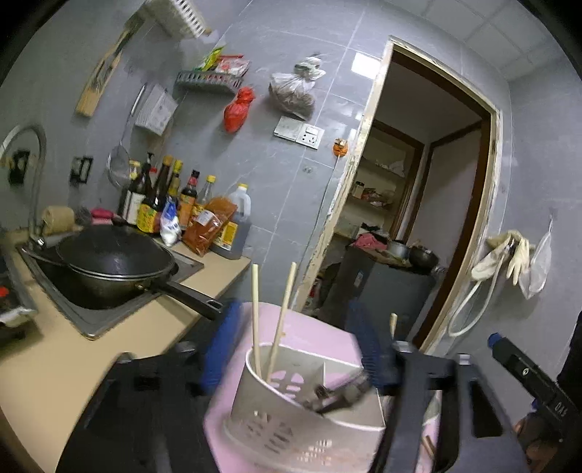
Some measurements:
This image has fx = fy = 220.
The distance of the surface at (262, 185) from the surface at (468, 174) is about 1.38 metres.
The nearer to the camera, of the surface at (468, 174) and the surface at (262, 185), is the surface at (262, 185).
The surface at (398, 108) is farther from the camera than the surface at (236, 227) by 0.96 metres.
